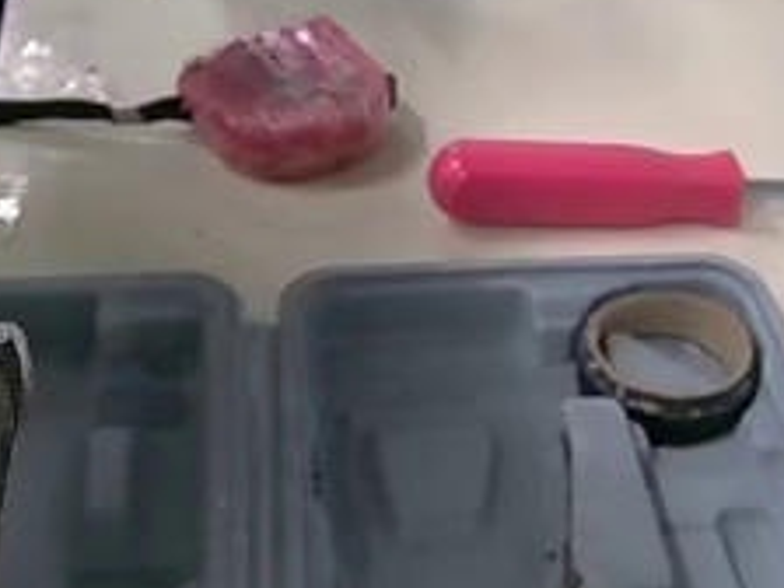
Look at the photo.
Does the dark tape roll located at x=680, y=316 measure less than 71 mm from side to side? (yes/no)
yes
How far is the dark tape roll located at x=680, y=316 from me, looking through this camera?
about 334 mm
